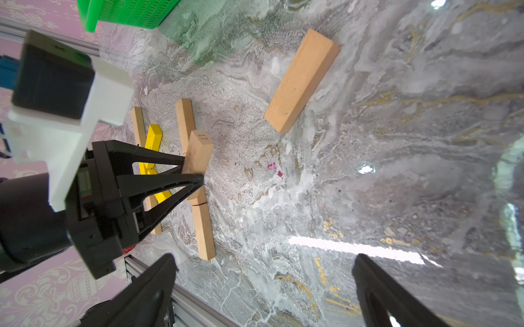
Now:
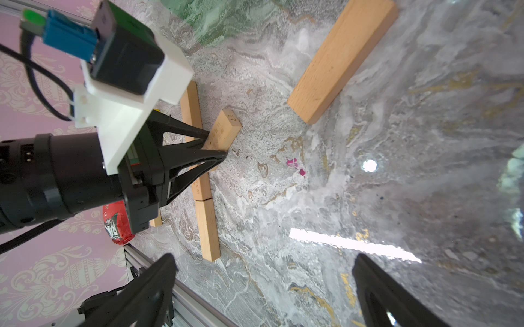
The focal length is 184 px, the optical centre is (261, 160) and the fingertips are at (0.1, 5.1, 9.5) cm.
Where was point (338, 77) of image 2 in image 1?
[300, 96]
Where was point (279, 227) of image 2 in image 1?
[264, 223]
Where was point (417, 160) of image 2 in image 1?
[361, 159]
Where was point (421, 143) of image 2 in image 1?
[363, 145]
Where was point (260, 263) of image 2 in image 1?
[250, 258]
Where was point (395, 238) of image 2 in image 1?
[351, 223]
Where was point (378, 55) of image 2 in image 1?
[329, 78]
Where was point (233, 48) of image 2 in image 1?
[221, 71]
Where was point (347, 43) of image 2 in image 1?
[304, 70]
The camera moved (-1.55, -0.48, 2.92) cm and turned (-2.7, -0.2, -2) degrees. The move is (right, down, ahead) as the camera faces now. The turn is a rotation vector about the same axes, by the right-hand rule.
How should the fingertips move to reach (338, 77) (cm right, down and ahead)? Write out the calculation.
Same point in image 1: (300, 96)
Lens distortion: small
Corrected for the turn = (300, 96) rotated by (2.7, 0.2, 2) degrees = (304, 88)
Shift in x = 304 - 338 = -34 px
Pixels from centre = 304 - 261 = 43 px
Depth = (focal length * move right - pixels from centre * move ahead) / shift = (184 * (-1.55) - 43 * 2.92) / (-34) = (-285.2 - 125.56) / (-34) = -410.76 / (-34) = 12.1 cm
Right of the camera ~ 5.1 cm
Down from the camera ~ -5.1 cm
Offset = (right, down, depth) - fingertips = (5.1, -5.1, 12.1) - (0.1, 5.1, 9.5) = (5.0, -10.2, 2.6) cm
Would the fingertips close on that exact spot? no
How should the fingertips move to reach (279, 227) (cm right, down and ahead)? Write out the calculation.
Same point in image 1: (264, 223)
Lens distortion: small
Corrected for the turn = (264, 223) rotated by (2.7, 0.2, 2) degrees = (263, 214)
Shift in x = 263 - 279 = -16 px
Pixels from centre = 263 - 261 = 2 px
Depth = (focal length * move right - pixels from centre * move ahead) / shift = (184 * (-1.55) - 2 * 2.92) / (-16) = (-285.2 - 5.84) / (-16) = -291.04 / (-16) = 18.2 cm
Right of the camera ~ 1.7 cm
Down from the camera ~ 6.2 cm
Offset = (right, down, depth) - fingertips = (1.7, 6.2, 18.2) - (0.1, 5.1, 9.5) = (1.6, 1.1, 8.7) cm
Would the fingertips close on that exact spot? no
